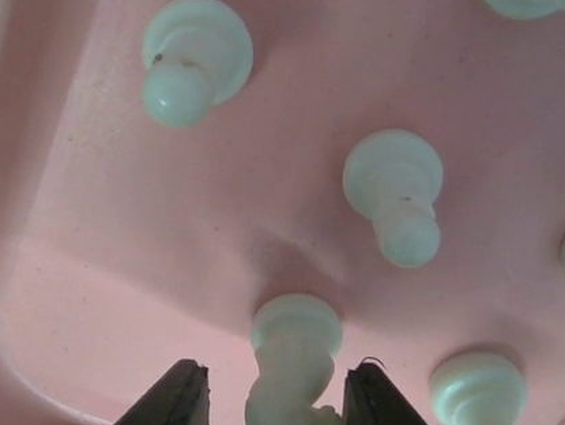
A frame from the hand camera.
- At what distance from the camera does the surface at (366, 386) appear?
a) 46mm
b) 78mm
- b
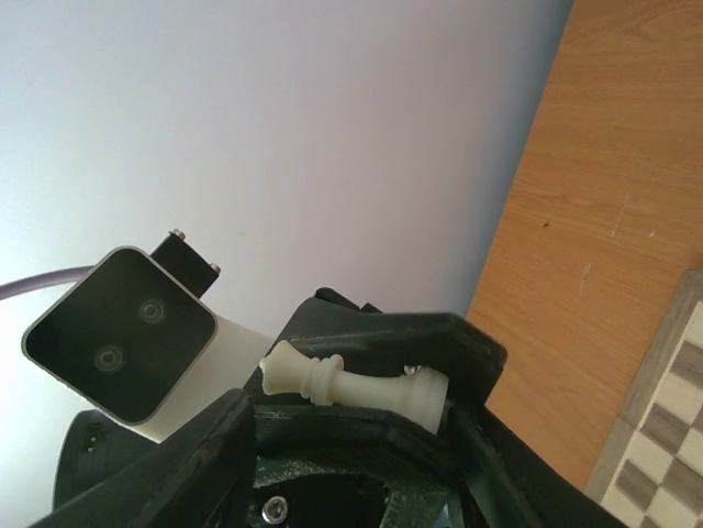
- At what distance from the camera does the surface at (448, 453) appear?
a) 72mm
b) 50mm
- a
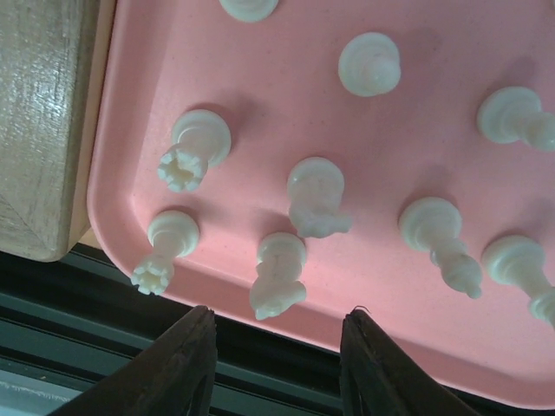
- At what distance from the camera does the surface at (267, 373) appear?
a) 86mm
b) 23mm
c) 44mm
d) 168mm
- d
